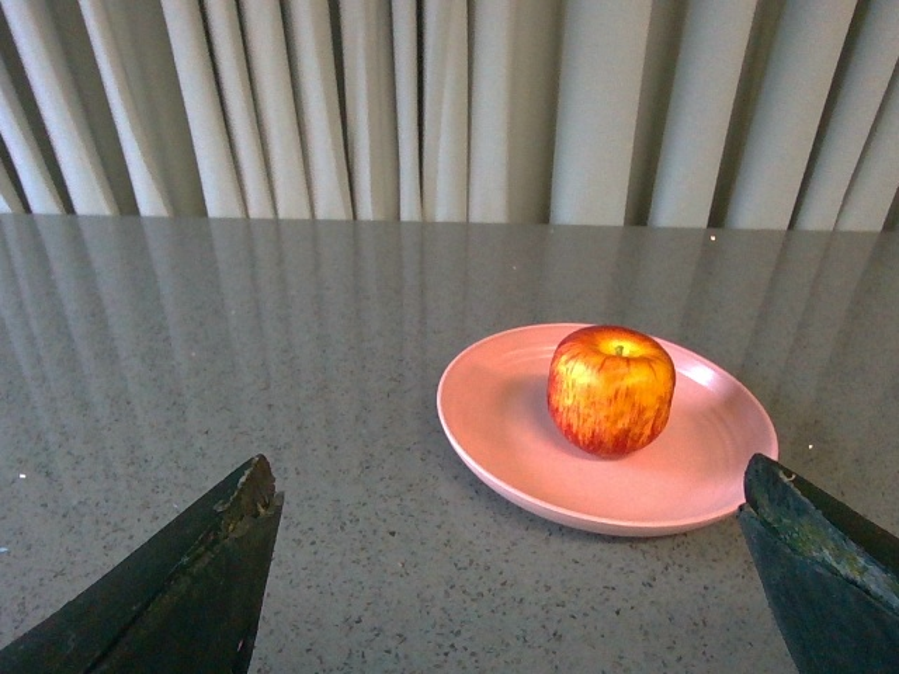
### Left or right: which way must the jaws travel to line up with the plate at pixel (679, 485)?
right

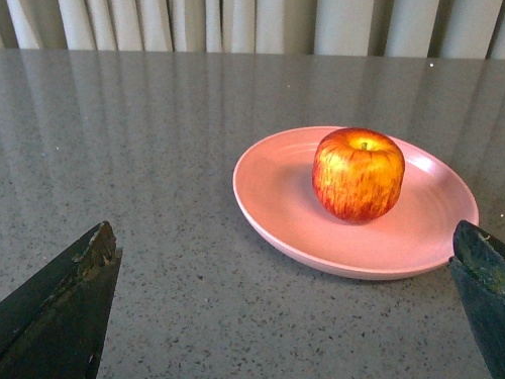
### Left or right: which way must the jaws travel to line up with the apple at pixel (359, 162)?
right

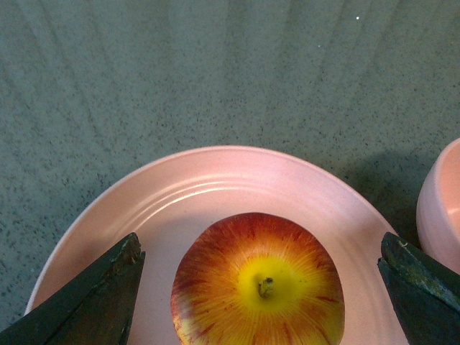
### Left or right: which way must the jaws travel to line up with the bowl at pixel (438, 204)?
right

